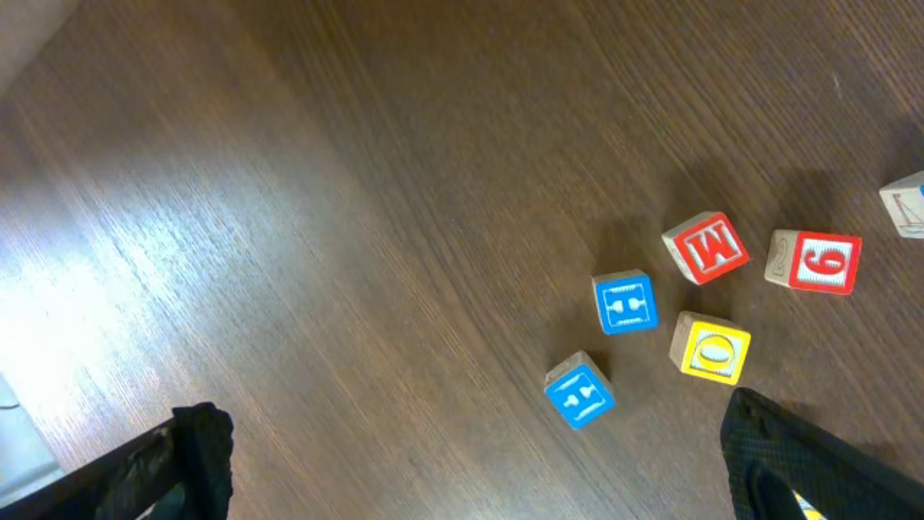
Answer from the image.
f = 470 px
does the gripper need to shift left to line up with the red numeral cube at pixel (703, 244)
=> no
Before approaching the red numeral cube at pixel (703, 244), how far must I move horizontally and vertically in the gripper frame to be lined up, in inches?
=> right by 5.1; down by 1.2
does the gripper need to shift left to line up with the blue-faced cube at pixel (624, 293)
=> no
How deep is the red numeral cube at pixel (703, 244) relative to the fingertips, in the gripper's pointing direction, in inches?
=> 6.3
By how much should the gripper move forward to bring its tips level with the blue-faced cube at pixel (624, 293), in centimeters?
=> 15.7
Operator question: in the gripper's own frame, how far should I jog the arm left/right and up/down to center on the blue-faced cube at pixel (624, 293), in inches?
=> right by 3.6; down by 2.4
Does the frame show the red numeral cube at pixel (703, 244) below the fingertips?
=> no
